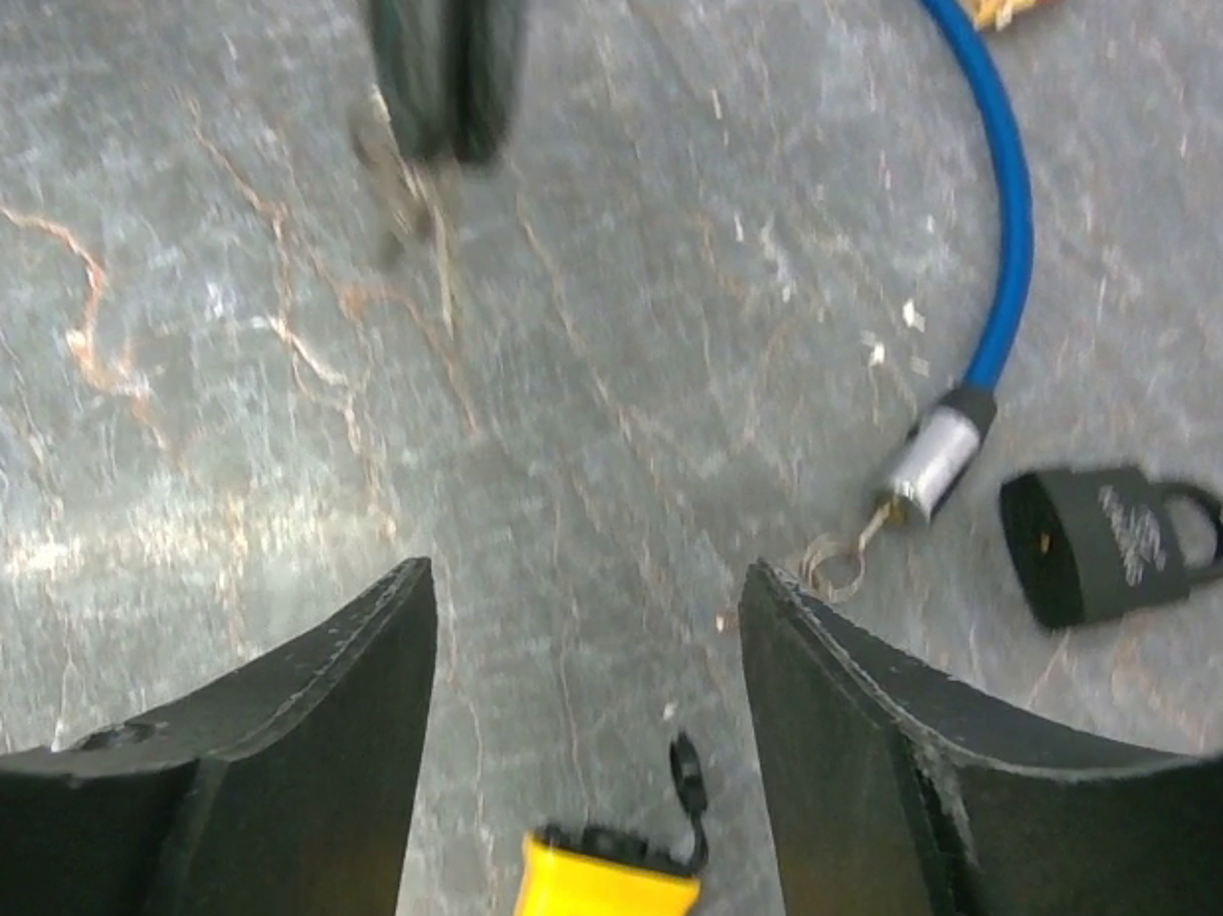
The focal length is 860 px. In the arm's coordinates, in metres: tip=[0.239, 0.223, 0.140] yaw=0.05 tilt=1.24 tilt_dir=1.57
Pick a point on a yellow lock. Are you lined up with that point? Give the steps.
Yellow lock: at (610, 891)
Where the gripper would land if lowered straight down: (527, 669)
Offset right in the picture ≈ 0.022 m
Offset up in the picture ≈ -0.061 m
Picture right, in the arm's axes = (cos(yaw), sin(yaw)) = (cos(0.05), sin(0.05)) = (0.999, 0.050)
Picture up, in the arm's axes = (-sin(yaw), cos(yaw)) = (-0.050, 0.999)
Move = offset right × picture right + offset up × picture up = 0.022 × (0.999, 0.050) + (-0.061) × (-0.050, 0.999) = (0.025, -0.060) m
Target = tip + move = (0.239, 0.223) + (0.025, -0.060) = (0.264, 0.163) m
Length of the move = √(0.025² + (-0.060)²) = 0.065 m
Lined up (within 0.02 m)? 0.065 ≥ 0.02, so no
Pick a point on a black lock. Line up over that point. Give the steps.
Black lock: at (1099, 562)
Where the gripper would land if lowered straight down: (527, 669)
Offset right in the picture ≈ 0.187 m
Offset up in the picture ≈ 0.035 m
Picture right, in the arm's axes = (cos(yaw), sin(yaw)) = (cos(0.05), sin(0.05)) = (0.999, 0.050)
Picture up, in the arm's axes = (-sin(yaw), cos(yaw)) = (-0.050, 0.999)
Move = offset right × picture right + offset up × picture up = 0.187 × (0.999, 0.050) + 0.035 × (-0.050, 0.999) = (0.185, 0.044) m
Target = tip + move = (0.239, 0.223) + (0.185, 0.044) = (0.424, 0.267) m
Length of the move = √(0.185² + 0.044²) = 0.190 m
Lined up already (within 0.02 m)? 0.190 ≥ 0.02, so no
